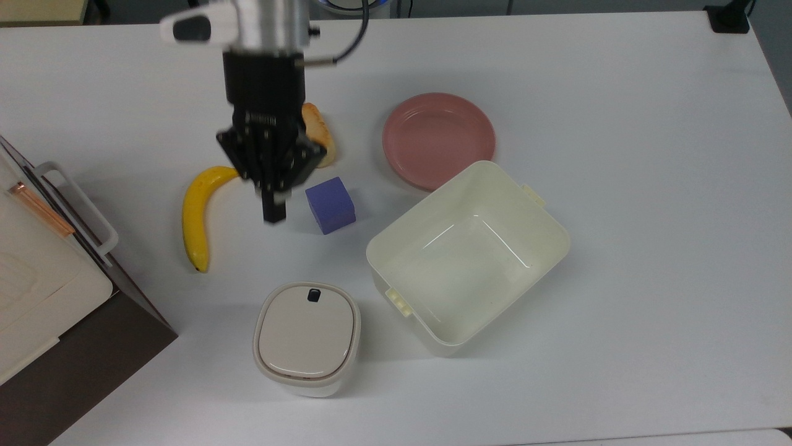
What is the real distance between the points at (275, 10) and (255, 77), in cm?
6.0
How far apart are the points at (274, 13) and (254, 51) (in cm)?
4.0
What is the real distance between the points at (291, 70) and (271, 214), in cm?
15.0
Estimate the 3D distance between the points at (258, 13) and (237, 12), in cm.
1.8
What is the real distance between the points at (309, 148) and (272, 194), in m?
0.077
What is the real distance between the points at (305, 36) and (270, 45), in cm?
3.5
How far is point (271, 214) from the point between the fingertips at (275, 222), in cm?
1.8
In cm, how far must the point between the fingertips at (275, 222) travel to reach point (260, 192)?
3.5
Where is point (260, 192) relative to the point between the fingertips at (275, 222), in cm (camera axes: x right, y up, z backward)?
-1.2, 3.1, 1.3
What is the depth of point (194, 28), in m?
0.469
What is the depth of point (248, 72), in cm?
49.1
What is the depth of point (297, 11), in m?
0.484
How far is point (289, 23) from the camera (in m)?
0.481
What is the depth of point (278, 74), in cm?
49.7
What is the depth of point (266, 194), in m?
0.565
